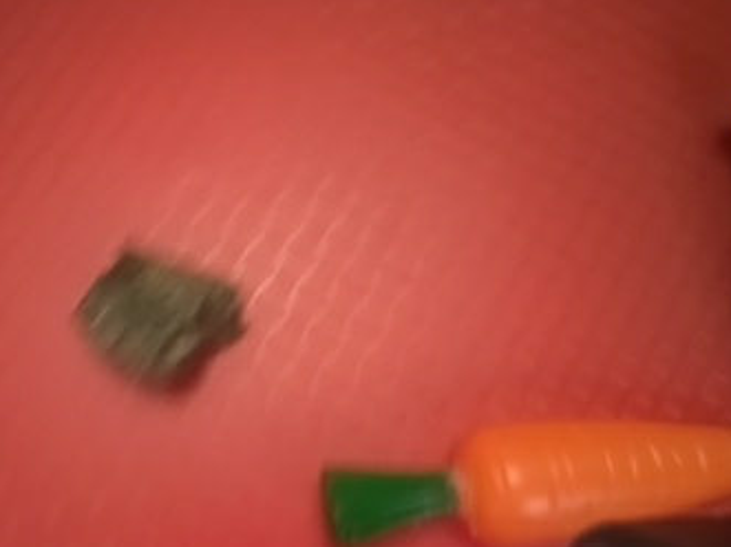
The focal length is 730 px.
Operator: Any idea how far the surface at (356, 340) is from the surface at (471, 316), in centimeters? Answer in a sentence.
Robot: The straight-line distance between the surface at (356, 340) and the surface at (471, 316) is 3.2cm.
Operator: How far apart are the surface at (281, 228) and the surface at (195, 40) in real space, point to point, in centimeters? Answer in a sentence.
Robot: distance from the surface at (281, 228) to the surface at (195, 40) is roughly 6.0cm
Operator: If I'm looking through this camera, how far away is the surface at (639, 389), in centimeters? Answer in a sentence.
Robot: The camera is separated from the surface at (639, 389) by 19.9cm.
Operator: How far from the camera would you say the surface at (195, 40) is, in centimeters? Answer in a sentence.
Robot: Along the camera's viewing axis, the surface at (195, 40) is 21.1cm out.
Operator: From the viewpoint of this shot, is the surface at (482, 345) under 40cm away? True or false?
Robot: true
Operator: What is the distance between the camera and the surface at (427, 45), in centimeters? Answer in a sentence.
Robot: By my estimate, the surface at (427, 45) is 21.8cm from the camera.
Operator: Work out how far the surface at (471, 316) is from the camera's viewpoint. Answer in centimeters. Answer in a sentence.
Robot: The surface at (471, 316) appears at a camera distance of 19.9cm.
